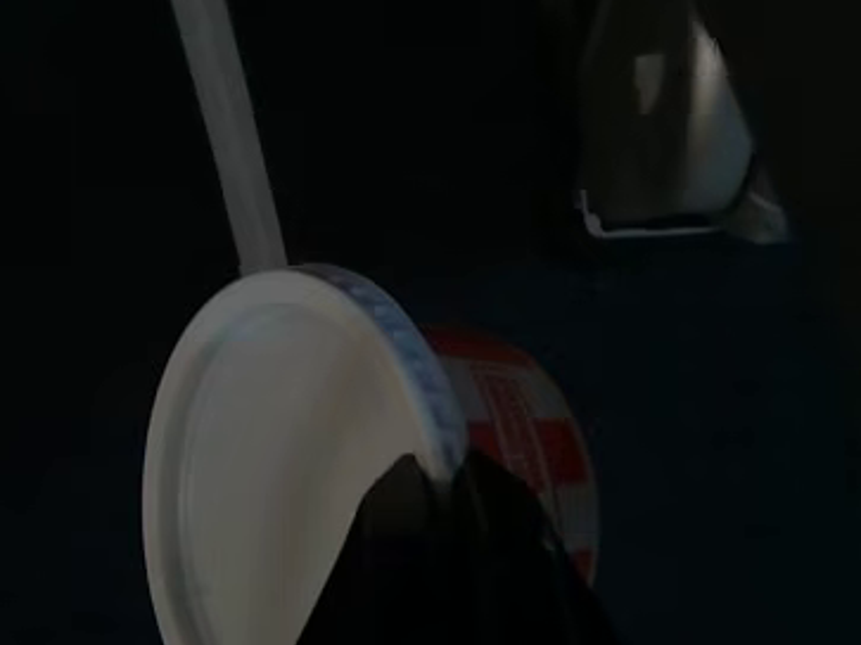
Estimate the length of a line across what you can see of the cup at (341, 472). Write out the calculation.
Real span ≈ 7.8 cm
Endpoints: (149, 589), (531, 358)
Apparent span = sqrt((531 - 149)^2 + (589 - 358)^2) = 446 px
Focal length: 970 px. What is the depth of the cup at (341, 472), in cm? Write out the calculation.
Distance = focal length * real span / apparent span = 970 * 7.8 / 446 = 17.0 cm
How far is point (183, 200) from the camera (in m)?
0.496
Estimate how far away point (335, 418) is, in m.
0.139
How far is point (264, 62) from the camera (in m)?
0.466
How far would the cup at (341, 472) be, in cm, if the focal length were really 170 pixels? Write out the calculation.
Distance = focal length * real span / apparent span = 170 * 7.8 / 446 = 3.0 cm
